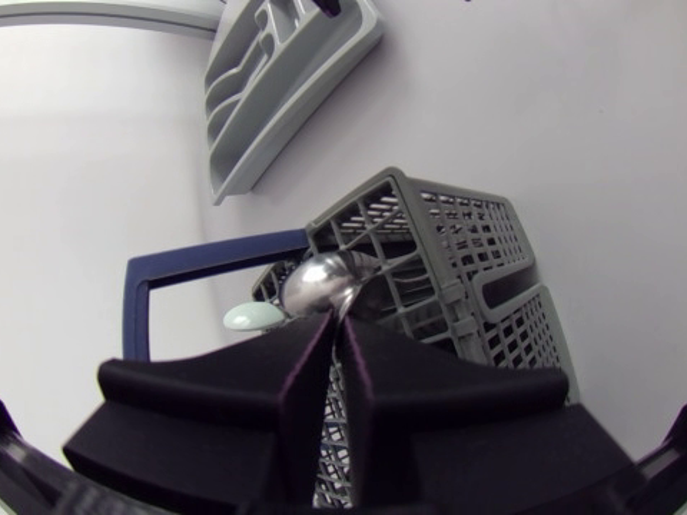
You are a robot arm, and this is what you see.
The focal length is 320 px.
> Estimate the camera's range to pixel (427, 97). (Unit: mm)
232 millimeters, roughly.
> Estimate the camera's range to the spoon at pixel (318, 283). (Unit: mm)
126 millimeters, roughly.
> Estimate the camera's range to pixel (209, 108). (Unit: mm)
495 millimeters, roughly.
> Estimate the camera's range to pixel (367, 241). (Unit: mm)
139 millimeters, roughly.
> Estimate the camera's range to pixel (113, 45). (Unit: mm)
699 millimeters, roughly.
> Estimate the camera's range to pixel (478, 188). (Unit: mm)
210 millimeters, roughly.
